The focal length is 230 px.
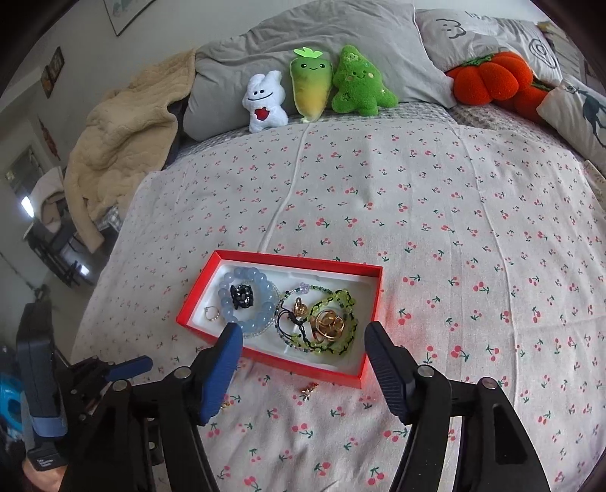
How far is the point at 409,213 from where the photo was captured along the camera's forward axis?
0.269 meters

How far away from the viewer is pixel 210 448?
161mm

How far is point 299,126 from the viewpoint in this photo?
0.430 m

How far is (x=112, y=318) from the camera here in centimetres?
31.5

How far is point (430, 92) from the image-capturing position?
45.6 cm

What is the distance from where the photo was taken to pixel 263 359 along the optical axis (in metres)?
0.182

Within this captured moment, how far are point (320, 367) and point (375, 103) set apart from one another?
1.874 feet

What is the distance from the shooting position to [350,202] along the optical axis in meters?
0.300

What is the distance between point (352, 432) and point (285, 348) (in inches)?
3.63

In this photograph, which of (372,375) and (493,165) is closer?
(372,375)

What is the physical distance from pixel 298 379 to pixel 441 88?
78.1cm

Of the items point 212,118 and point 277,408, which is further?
point 212,118

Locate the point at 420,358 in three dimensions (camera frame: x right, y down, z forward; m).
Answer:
(0.100, 0.079, 0.172)

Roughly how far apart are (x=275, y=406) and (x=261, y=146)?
1.437 feet

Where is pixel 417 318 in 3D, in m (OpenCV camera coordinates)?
(0.106, 0.049, 0.196)

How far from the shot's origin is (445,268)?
0.213 metres

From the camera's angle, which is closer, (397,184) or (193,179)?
(397,184)

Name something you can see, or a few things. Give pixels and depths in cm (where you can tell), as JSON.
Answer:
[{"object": "beige blanket", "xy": [125, 139], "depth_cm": 61.1}, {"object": "green plush", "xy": [360, 85], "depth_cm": 41.1}, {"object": "pale blue bead bracelet", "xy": [266, 296]}, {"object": "yellow-green plush", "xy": [311, 88], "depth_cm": 44.8}, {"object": "thin silver ring", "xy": [212, 313]}, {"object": "white plush", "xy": [264, 101], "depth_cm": 49.1}]
